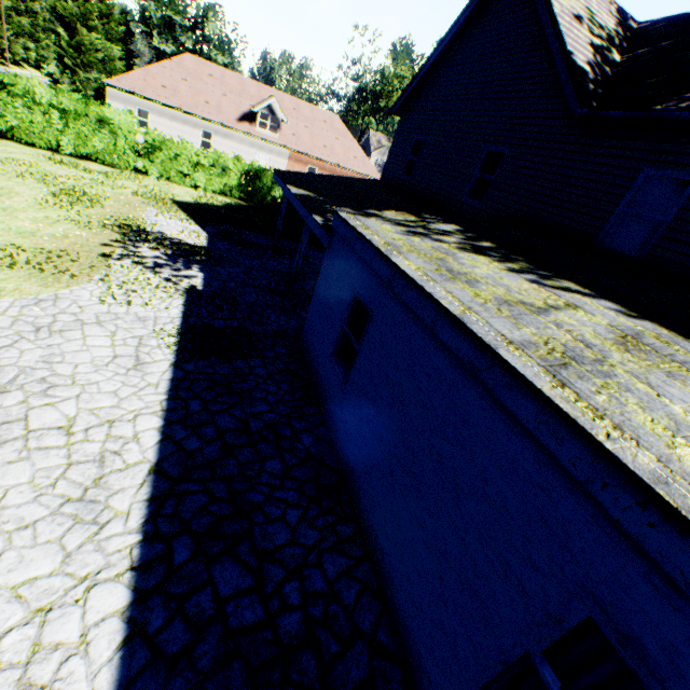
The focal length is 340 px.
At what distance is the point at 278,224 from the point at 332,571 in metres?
15.0

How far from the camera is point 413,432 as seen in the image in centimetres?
419

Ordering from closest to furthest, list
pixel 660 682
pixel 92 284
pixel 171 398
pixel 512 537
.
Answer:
pixel 660 682, pixel 512 537, pixel 171 398, pixel 92 284

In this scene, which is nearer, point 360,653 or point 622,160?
point 360,653

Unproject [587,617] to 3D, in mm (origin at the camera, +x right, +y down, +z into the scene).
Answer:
(1610, 1811, 2295)

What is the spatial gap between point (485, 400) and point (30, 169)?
775 inches

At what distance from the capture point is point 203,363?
7.11m

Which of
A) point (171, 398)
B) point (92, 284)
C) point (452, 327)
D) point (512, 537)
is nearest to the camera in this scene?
point (512, 537)

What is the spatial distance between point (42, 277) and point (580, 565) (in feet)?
35.0

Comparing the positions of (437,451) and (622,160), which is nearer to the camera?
(437,451)

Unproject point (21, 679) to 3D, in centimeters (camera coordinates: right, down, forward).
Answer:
(-270, 279, 288)

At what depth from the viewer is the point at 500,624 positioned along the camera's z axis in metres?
2.84

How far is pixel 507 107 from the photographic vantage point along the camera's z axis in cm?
1005

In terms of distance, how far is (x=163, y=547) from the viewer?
404 cm

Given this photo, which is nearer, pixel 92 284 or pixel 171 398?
pixel 171 398

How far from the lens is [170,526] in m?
4.25

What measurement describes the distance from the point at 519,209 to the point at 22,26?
8263 centimetres

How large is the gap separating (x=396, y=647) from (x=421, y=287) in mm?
4152

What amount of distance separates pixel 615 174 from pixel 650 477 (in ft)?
25.4

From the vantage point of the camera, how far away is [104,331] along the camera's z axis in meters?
7.00

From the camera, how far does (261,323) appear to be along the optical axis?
30.6 ft

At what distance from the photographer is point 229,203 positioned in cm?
2048

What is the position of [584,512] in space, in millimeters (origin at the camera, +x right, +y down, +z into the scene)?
(1639, 1146, 2357)
